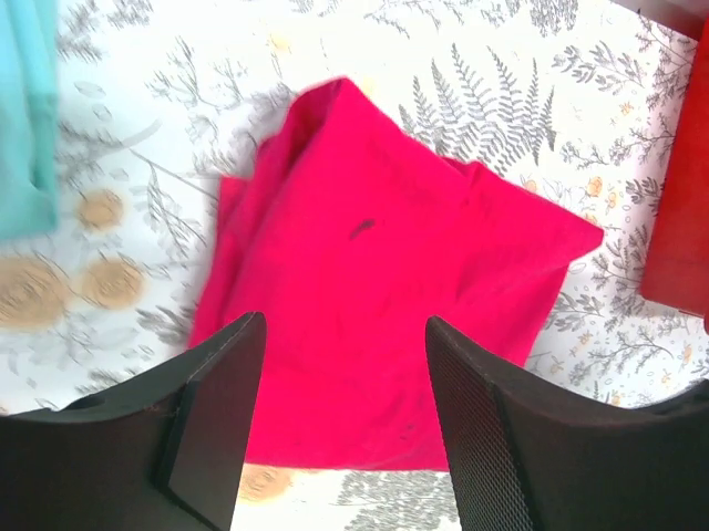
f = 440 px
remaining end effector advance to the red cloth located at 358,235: 9 centimetres
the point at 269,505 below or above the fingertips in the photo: below
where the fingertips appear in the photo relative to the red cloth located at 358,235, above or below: below
